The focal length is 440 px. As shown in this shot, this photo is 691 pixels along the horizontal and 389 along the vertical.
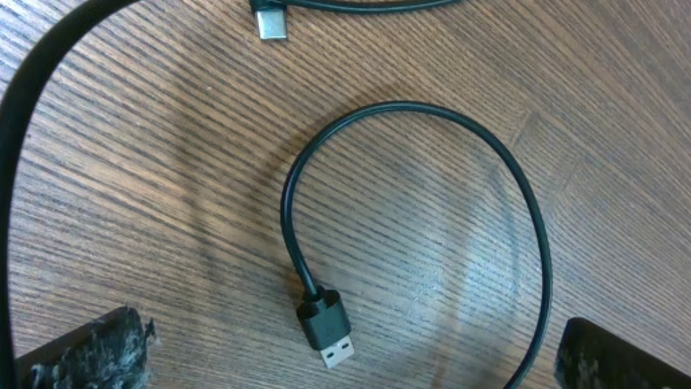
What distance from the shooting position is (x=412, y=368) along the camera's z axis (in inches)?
6.91

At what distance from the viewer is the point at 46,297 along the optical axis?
0.12m

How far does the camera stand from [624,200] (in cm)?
20.3

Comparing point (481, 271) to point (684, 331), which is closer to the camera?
point (481, 271)

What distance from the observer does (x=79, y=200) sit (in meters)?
0.12

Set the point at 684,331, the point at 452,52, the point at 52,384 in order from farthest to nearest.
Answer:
the point at 684,331 → the point at 452,52 → the point at 52,384

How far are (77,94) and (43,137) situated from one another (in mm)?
14

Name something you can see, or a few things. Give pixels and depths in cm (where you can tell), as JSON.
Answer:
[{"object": "thicker black cord", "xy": [8, 167]}, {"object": "USB-C plug", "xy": [270, 19], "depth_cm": 12.2}]

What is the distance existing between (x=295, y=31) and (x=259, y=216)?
5.7 centimetres

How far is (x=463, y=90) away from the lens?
156 mm

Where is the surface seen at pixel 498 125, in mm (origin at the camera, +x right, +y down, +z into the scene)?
(59, -27, 165)

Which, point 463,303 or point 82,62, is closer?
point 82,62

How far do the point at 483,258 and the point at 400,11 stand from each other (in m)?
0.10

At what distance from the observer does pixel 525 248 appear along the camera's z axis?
185 millimetres

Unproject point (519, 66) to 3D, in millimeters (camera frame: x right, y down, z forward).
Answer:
(67, -49, 163)

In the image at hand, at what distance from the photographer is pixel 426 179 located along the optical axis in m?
0.16

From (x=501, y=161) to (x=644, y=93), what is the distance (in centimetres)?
8.6

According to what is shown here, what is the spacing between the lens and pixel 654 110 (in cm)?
19.8
